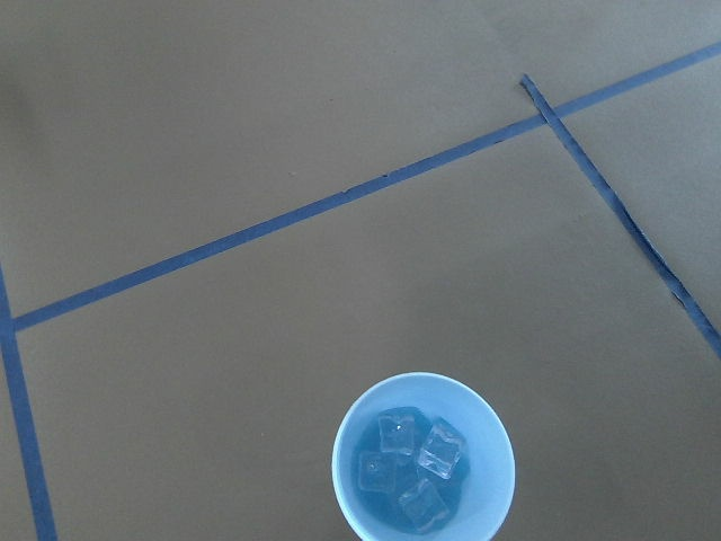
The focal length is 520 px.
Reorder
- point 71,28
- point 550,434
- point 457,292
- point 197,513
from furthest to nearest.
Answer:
point 71,28 → point 457,292 → point 550,434 → point 197,513

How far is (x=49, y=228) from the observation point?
1.150ft

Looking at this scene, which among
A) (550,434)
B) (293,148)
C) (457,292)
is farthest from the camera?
(293,148)

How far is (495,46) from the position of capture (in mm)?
428

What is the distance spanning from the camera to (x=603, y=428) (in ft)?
0.99

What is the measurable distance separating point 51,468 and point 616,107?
1.486 feet

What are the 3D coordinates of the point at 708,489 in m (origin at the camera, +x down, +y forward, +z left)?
(0.120, 0.290, -0.193)

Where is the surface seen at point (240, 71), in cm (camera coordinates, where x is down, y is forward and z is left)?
(-15.8, 41.1, 9.5)

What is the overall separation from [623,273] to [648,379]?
0.07 meters

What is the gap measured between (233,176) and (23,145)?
0.16 meters

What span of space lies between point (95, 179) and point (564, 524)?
0.37m

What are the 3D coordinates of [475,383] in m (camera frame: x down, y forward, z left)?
(0.066, 0.313, -0.068)

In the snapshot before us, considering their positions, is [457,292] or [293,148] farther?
[293,148]

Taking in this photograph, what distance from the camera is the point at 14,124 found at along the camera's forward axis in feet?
1.26

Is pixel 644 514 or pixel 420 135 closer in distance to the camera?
pixel 644 514

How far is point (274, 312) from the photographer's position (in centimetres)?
32.9

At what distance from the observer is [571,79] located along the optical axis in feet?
1.36

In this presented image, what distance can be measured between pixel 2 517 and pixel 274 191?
24.6 centimetres

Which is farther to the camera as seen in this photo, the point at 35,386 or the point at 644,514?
the point at 35,386

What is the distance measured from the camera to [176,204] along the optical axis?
0.36 m

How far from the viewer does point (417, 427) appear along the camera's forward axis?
0.28 meters

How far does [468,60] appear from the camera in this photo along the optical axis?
0.42m

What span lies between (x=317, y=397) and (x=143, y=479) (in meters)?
0.10
